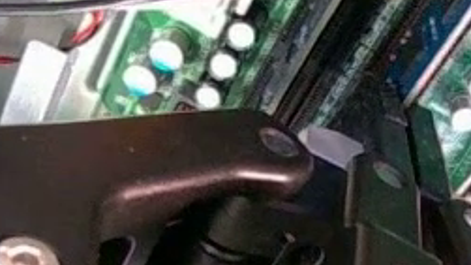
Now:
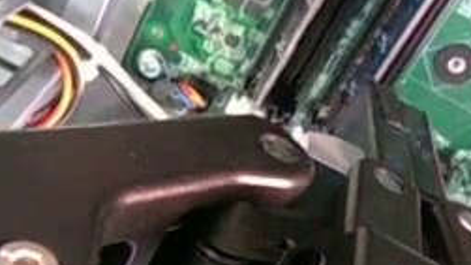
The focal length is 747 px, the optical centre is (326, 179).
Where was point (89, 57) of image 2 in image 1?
hidden
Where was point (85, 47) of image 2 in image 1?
hidden
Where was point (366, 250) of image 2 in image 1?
on the gripper
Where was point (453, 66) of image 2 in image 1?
hidden
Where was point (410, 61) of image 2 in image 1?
hidden
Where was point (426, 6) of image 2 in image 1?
hidden
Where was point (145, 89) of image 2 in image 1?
hidden
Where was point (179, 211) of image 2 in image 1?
on the gripper
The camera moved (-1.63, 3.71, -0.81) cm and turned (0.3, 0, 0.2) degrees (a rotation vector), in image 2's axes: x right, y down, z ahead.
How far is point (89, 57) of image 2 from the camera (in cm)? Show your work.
Match in image 1: hidden, so can't triangulate
Depth ~ 19.8 cm
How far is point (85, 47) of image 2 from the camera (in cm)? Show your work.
Match in image 1: hidden, so can't triangulate
Depth ~ 19.7 cm
